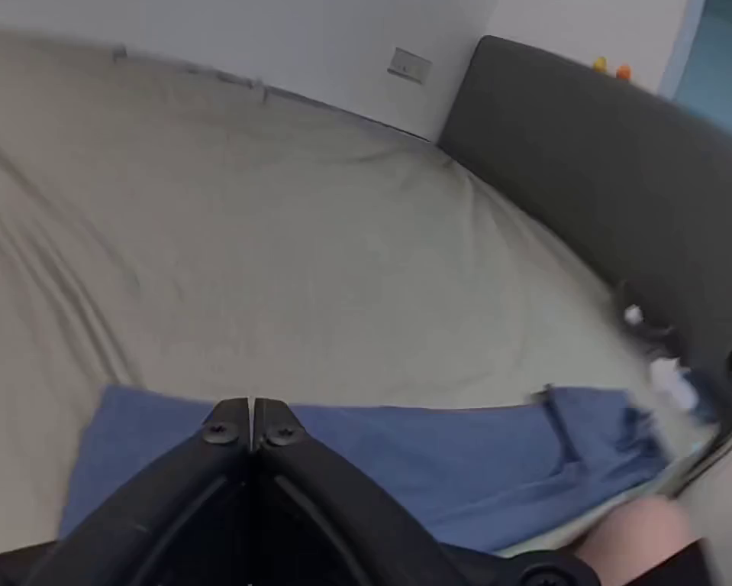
farther from camera: the spot at pixel <433, 322> or the spot at pixel <96, 316>? Tell me briefly.
The spot at pixel <433, 322> is deeper.
what is distance of the spot at pixel <605, 140> to the camera
(in inches) Tell me briefly.
Around 42.3 inches.
How far back from the lens is the spot at pixel <456, 514> in inches? Tell me briefly.
The depth is 13.2 inches.
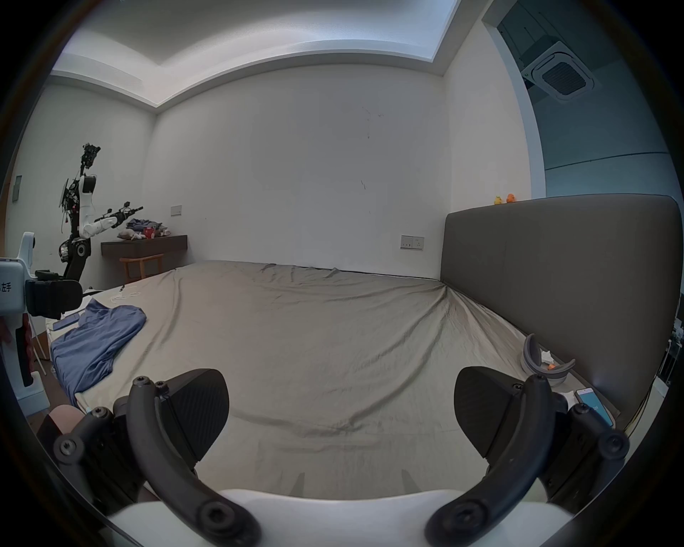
what is distance of the spot at pixel <316, 140> to the camera
(in inches) Tell me briefly.
Around 51.5 inches.
How far back from the lens is the spot at pixel <260, 412> in inches? Tell me briefly.
The depth is 10.7 inches.
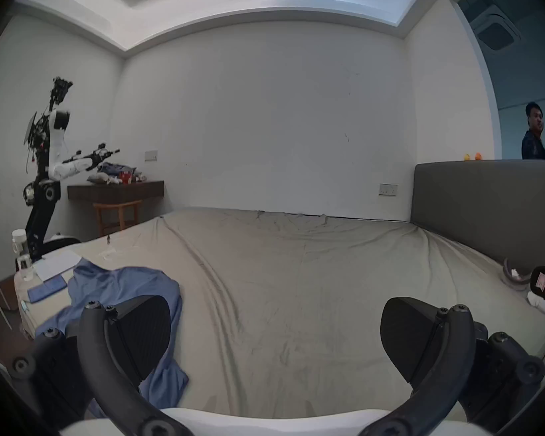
what is distance of the spot at pixel <435, 121> to the camera
(in inches) Tell me briefly.
Around 37.2 inches.
How far back from the lens is the spot at pixel <259, 274> in inches? Tell me briefly.
The depth is 22.8 inches.
